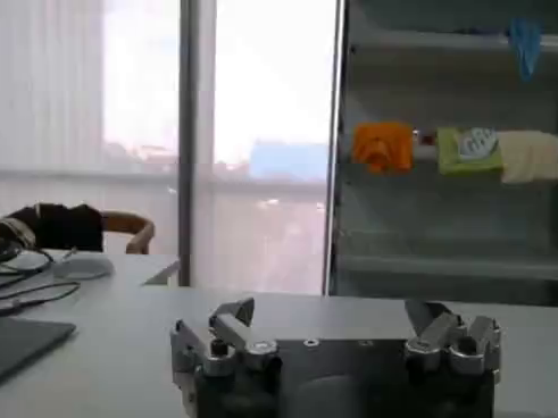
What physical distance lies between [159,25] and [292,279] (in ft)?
4.462

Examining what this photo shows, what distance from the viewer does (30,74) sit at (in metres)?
1.930

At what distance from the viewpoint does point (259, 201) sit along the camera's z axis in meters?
1.813

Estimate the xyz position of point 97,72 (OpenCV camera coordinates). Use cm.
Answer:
(-87.2, -66.1, 188.5)

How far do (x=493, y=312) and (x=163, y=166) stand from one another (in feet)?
5.375

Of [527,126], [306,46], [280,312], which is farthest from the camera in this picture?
[306,46]

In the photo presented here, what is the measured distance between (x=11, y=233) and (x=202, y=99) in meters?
0.949

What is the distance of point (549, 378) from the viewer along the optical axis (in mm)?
386

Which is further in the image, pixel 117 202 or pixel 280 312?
pixel 117 202

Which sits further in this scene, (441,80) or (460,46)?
(441,80)

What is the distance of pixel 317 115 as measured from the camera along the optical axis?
5.645ft

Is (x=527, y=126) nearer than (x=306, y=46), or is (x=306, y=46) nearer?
(x=527, y=126)

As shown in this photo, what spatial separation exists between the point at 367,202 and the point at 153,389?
4.159ft

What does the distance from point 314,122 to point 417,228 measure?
0.669 m

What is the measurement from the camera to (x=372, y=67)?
4.631 feet

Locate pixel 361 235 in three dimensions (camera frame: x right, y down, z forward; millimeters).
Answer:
(338, 108, 1495)

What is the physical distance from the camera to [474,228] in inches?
58.27

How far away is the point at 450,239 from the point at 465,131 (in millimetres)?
518

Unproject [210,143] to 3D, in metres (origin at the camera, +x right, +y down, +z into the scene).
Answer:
(-0.321, -0.312, 1.832)

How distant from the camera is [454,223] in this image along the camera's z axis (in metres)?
1.487

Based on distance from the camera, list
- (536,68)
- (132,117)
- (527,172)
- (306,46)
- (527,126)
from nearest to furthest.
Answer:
1. (527,172)
2. (536,68)
3. (527,126)
4. (306,46)
5. (132,117)

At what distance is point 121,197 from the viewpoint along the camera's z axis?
1.933m

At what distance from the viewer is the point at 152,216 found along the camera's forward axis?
6.297ft
